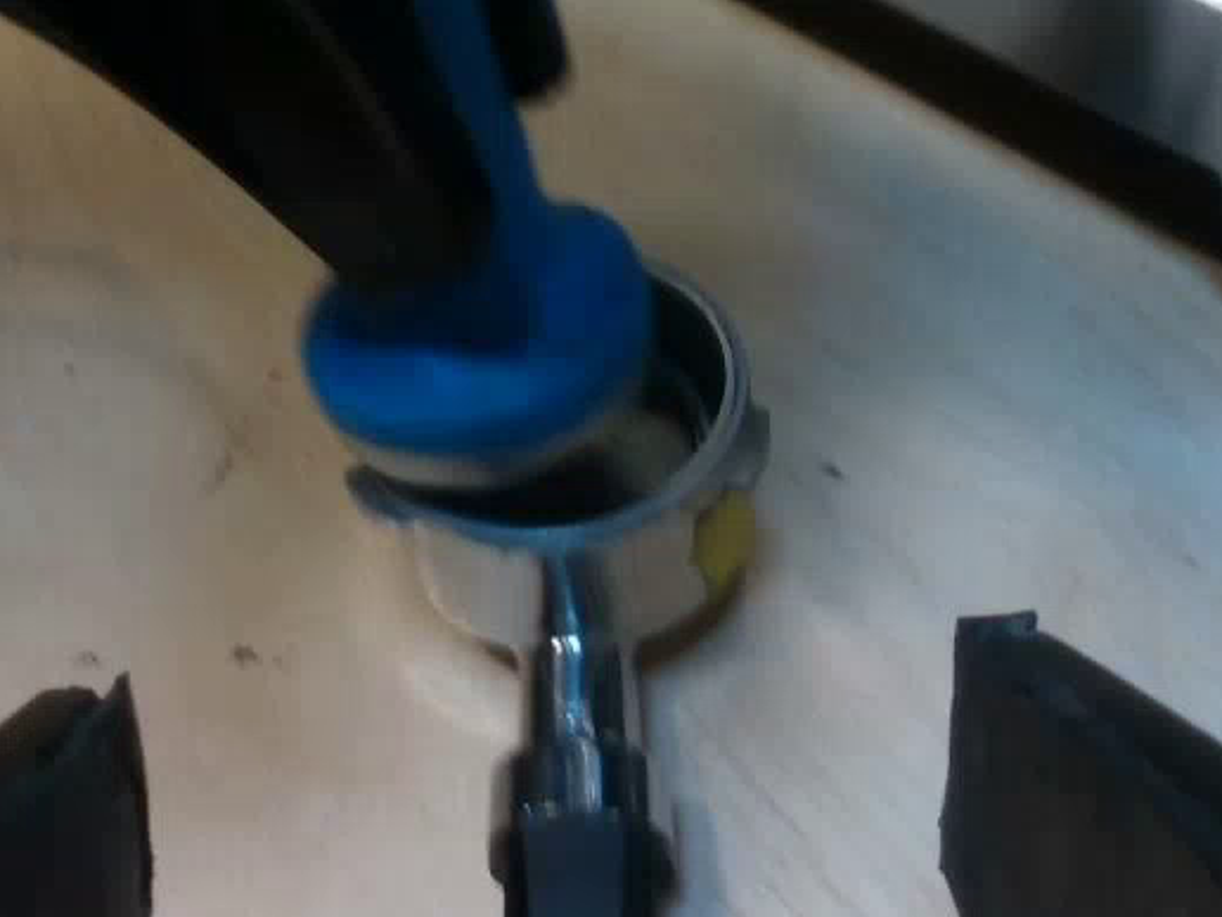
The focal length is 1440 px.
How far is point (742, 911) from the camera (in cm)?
21.2
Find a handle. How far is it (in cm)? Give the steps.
Position in the image: (581, 875)
Opposite edges: (505, 899), (659, 899)
Span in pixels = 659 - 505 = 154 px
Real span ~ 2.0 cm
Depth = focal length * real span / span in pixels = 1440 * 2.0 / 154 = 18.7 cm
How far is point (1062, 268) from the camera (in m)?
0.272
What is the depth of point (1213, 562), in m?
0.235
